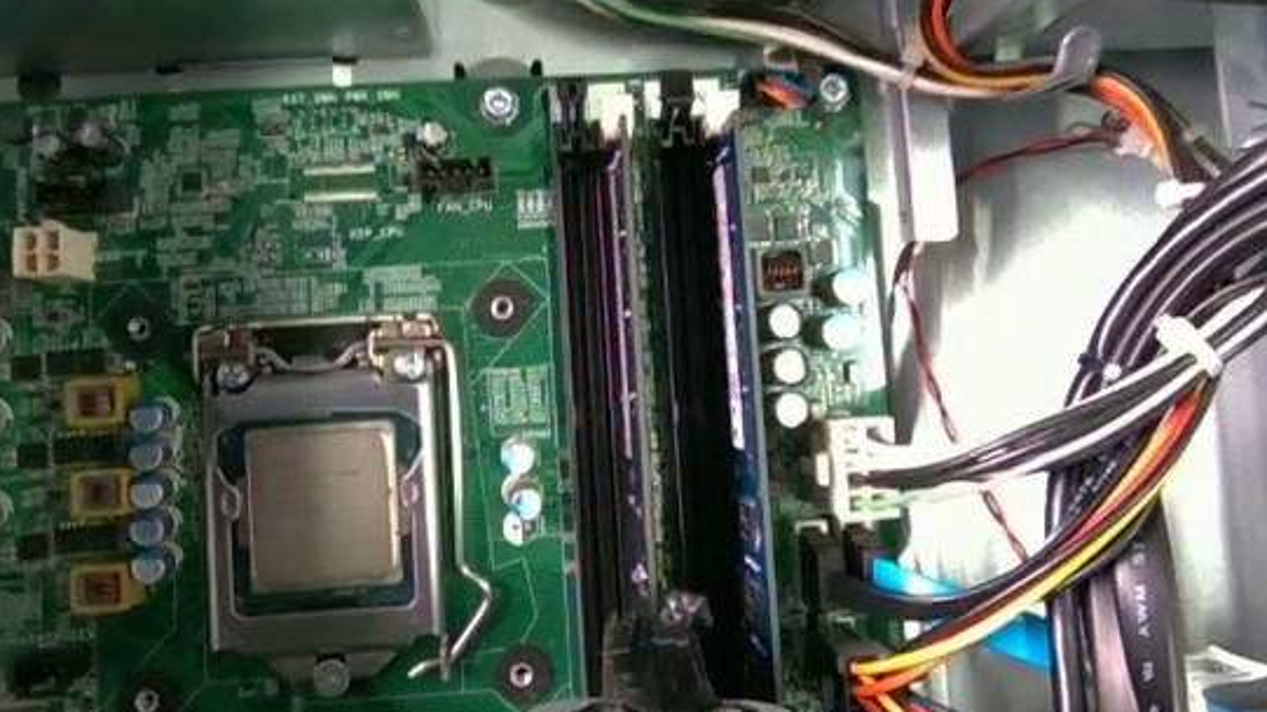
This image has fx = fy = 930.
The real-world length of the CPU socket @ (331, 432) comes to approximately 6.8 centimeters.
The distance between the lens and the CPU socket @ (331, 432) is 18.7 centimeters.
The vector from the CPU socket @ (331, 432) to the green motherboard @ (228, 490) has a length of 2.3 centimeters.
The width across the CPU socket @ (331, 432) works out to 4.6 centimeters.
